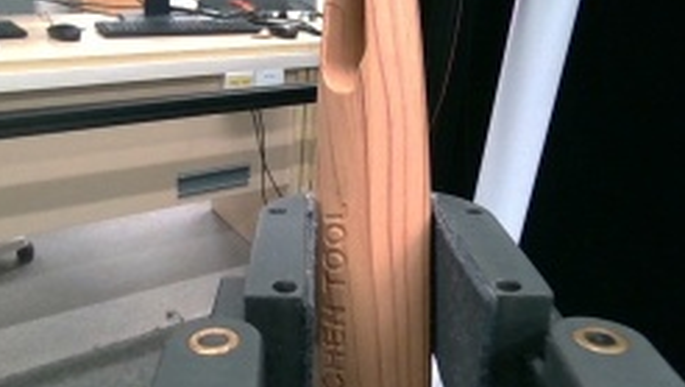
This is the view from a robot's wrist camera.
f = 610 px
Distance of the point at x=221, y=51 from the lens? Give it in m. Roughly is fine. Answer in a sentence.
I'd say 1.5 metres.

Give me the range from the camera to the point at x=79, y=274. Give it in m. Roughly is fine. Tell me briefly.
Around 1.8 metres.

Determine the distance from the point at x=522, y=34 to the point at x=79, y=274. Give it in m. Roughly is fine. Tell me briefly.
About 1.8 metres apart.

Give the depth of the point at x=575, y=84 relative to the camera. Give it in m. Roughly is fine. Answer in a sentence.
That's 1.3 metres.

